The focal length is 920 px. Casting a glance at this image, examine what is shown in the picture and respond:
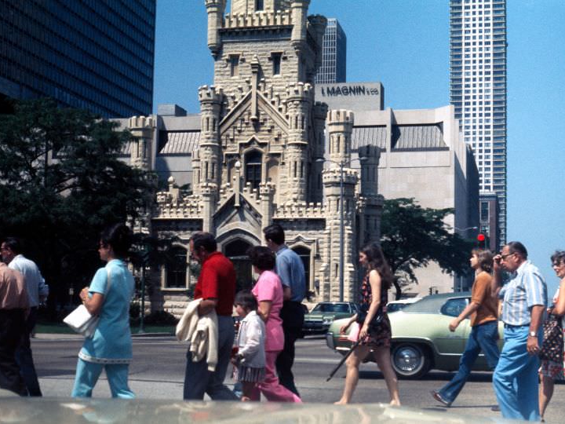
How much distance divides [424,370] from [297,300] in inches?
217

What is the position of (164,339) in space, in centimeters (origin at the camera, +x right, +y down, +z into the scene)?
(-394, 425, 3053)

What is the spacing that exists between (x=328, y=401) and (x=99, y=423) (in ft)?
29.9

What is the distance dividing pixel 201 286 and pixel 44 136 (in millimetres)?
38677

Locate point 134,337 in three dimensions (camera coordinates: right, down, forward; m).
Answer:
(-5.17, 4.38, 32.00)

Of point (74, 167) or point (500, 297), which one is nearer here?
point (500, 297)

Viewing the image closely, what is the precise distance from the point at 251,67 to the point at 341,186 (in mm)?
13160

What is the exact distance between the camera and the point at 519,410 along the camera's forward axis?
28.8 ft

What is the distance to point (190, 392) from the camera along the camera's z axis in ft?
26.0

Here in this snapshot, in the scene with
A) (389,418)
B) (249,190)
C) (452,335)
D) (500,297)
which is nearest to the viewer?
(389,418)

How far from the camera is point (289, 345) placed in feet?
32.7

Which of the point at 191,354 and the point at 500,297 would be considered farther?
the point at 500,297

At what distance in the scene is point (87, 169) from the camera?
44.3m

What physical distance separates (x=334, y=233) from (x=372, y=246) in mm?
42052

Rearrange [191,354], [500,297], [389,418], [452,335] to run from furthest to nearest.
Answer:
[452,335] > [500,297] > [191,354] > [389,418]

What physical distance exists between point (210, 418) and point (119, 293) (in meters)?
5.19

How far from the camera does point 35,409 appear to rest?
2295 millimetres

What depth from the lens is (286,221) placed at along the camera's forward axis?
53539 mm

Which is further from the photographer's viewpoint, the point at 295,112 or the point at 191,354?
the point at 295,112

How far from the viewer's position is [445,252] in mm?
70479

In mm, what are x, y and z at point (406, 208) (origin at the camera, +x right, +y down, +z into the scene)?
(9427, -270, 70064)

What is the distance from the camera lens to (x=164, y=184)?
7713cm

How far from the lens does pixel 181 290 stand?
5465 cm
